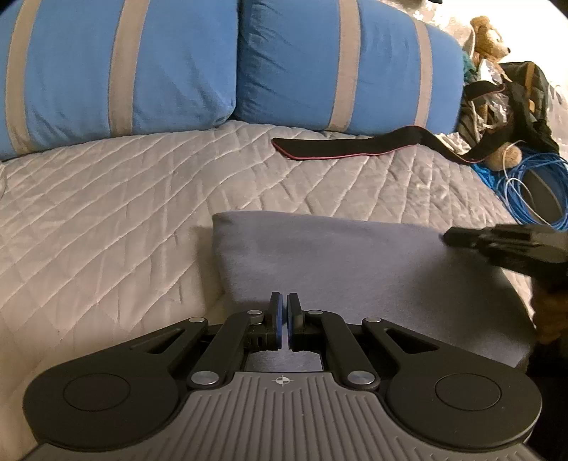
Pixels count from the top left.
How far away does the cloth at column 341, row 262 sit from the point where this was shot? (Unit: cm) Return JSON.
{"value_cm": 20.4}
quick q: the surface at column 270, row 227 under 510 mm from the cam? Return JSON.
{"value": true}
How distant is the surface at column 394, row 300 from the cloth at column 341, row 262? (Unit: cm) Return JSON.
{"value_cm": 5.3}
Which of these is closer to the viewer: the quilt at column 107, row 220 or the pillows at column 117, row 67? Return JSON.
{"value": "quilt"}
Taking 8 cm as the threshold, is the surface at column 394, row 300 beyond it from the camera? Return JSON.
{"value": true}
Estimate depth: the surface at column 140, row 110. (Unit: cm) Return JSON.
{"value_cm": 35.4}
